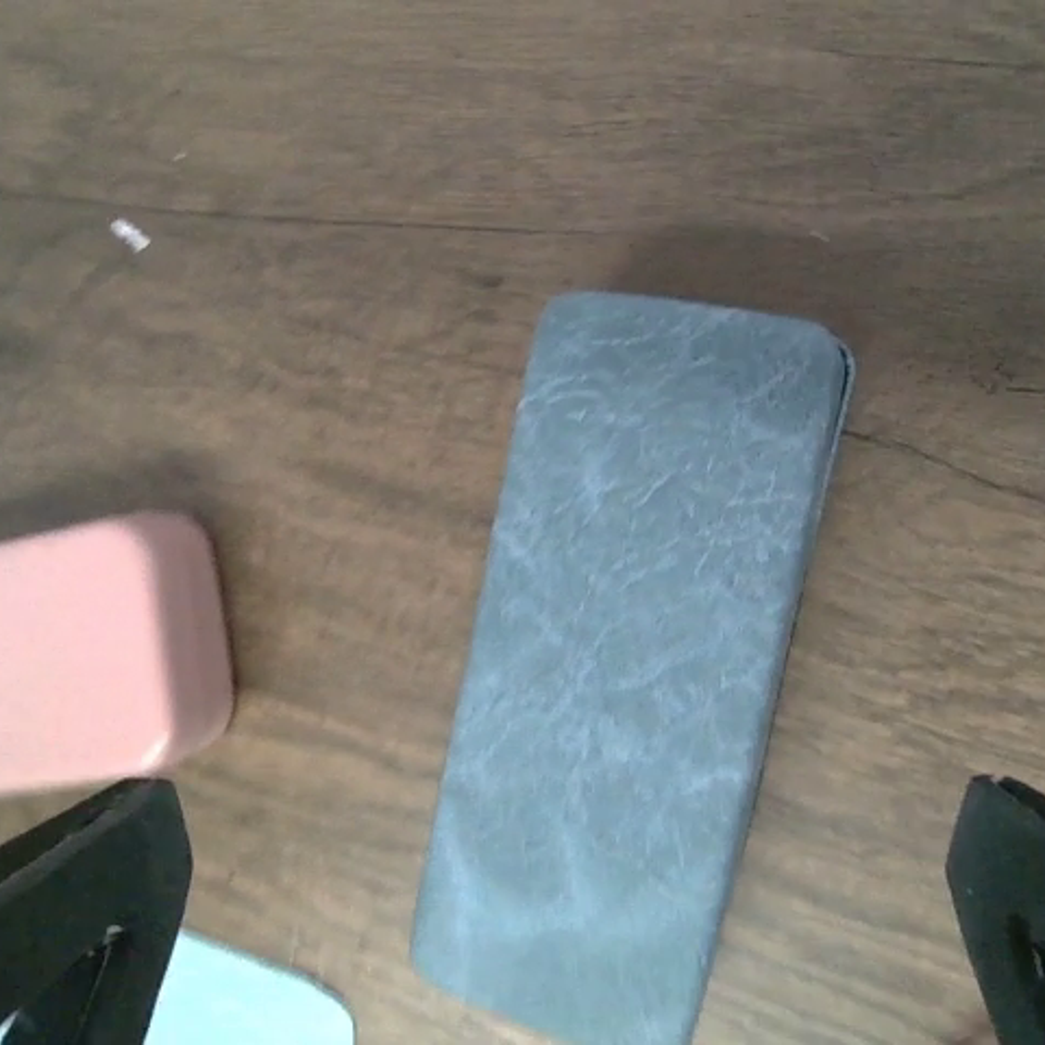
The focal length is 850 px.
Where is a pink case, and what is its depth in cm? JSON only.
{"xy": [59, 658], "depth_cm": 22.6}
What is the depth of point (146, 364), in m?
0.259
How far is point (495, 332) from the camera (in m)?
0.226
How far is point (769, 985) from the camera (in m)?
0.201
